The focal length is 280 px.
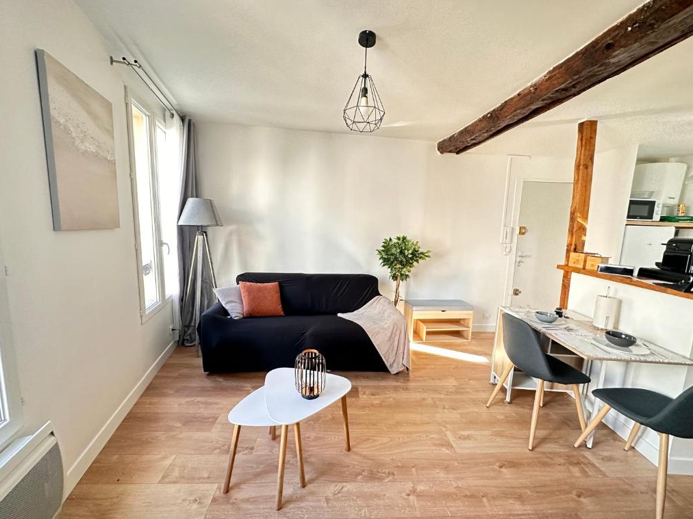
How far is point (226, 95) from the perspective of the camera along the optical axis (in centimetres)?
251

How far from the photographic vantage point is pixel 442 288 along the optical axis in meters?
3.92

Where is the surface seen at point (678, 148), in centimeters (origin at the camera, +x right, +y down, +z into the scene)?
(388, -130, 326)

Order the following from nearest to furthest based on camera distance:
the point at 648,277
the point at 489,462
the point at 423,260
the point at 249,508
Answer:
1. the point at 249,508
2. the point at 489,462
3. the point at 648,277
4. the point at 423,260

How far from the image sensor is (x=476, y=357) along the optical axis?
3111 millimetres

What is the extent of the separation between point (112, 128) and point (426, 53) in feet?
6.94

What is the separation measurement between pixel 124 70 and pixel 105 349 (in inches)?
78.3

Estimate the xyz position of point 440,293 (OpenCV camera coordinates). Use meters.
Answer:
(1.32, 0.47, 3.92)

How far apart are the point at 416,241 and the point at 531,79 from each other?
205 centimetres

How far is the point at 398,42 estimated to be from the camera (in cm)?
169

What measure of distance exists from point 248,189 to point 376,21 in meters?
2.38

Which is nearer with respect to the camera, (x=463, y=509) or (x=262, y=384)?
(x=463, y=509)

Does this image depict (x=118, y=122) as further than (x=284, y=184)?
No

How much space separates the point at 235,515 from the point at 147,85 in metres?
3.01

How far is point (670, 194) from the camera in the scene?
3362 millimetres

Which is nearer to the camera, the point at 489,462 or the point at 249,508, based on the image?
the point at 249,508

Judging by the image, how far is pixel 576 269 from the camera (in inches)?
95.0

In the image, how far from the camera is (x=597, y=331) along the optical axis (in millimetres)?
2009

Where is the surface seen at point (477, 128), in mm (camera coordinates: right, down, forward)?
(1305, -1301, 2782)

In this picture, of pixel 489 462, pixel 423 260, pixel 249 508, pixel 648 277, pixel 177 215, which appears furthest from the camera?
pixel 423 260

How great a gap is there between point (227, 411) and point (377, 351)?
4.35ft

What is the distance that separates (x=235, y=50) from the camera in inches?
72.3

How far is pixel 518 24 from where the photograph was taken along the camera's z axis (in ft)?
4.95
